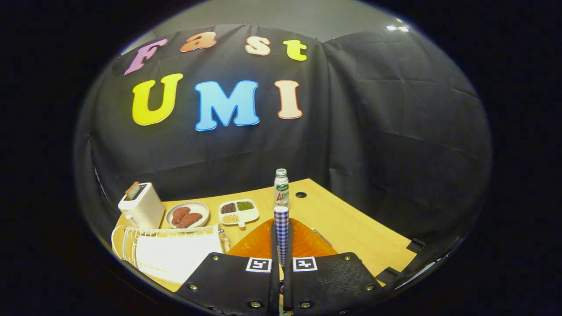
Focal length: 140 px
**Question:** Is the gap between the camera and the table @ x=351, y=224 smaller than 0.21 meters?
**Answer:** No

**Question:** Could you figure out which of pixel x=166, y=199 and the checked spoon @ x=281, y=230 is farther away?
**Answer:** Pixel x=166, y=199

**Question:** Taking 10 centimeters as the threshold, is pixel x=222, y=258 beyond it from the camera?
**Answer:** No

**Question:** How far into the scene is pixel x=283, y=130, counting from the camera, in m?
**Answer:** Approx. 0.862 meters

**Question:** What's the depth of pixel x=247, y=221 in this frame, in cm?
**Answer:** Approx. 46.5 centimeters

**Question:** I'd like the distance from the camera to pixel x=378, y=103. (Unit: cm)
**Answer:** Approx. 65.4 centimeters

